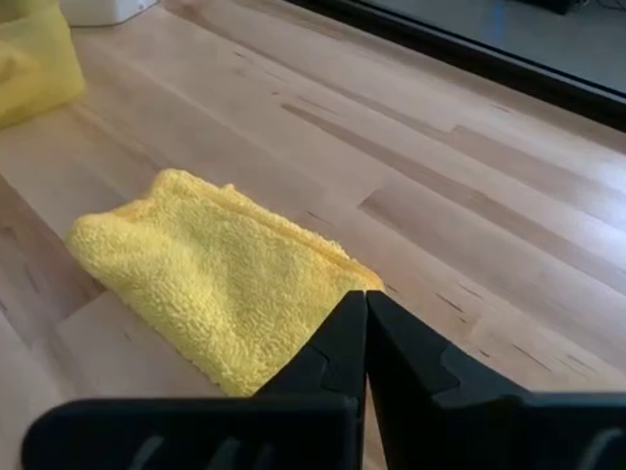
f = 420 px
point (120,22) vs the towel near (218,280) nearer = towel near (218,280)
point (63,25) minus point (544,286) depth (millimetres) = 97
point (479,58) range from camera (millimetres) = 363
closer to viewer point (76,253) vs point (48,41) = point (76,253)
